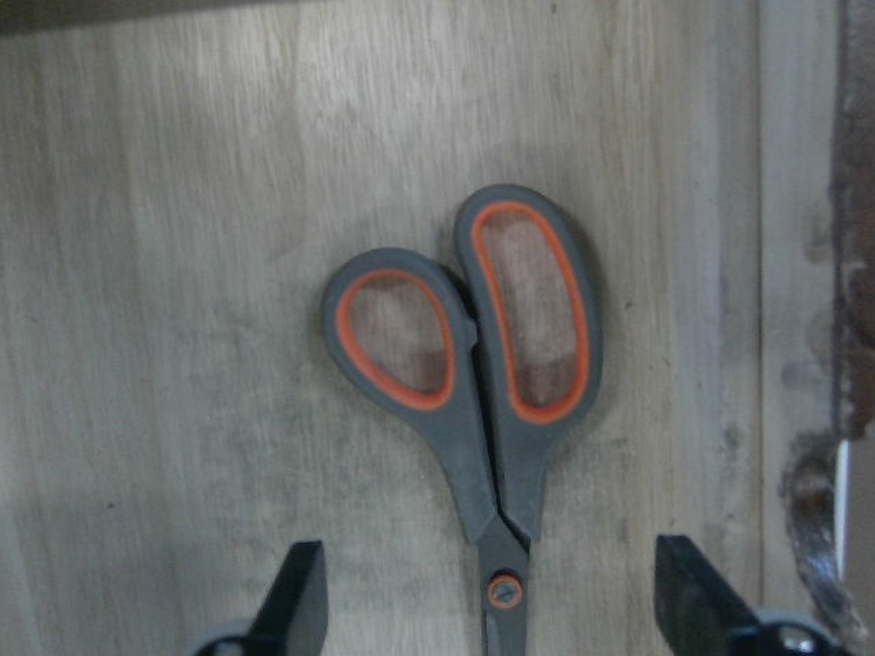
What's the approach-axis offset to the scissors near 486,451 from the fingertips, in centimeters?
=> 2.8
